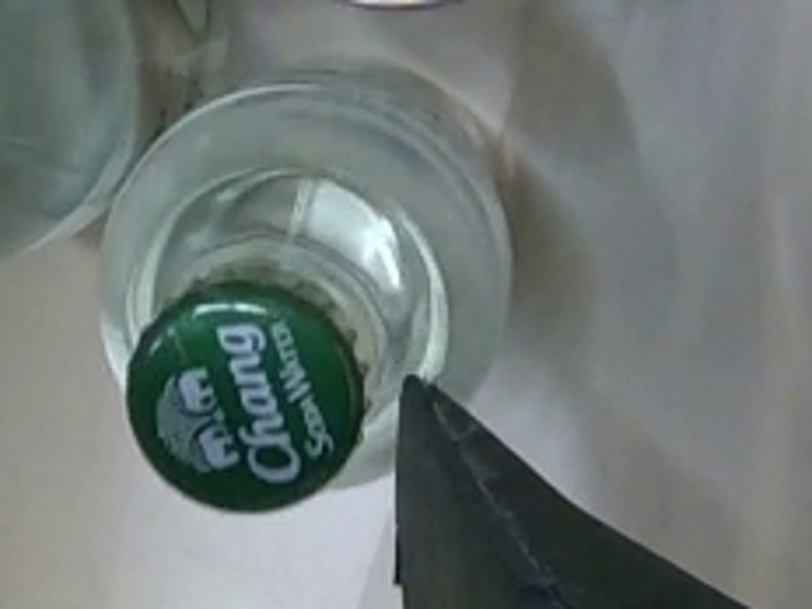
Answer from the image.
**Question:** Should someone behind the camera, looking the same way, grab the green cap at pixel (246, 404) with their right or left hand if they want to reach across their body?
**Answer:** Right

**Question:** Does hugging the right side of the frame give more or less clearance from the green cap at pixel (246, 404) than hugging the left side?
**Answer:** More

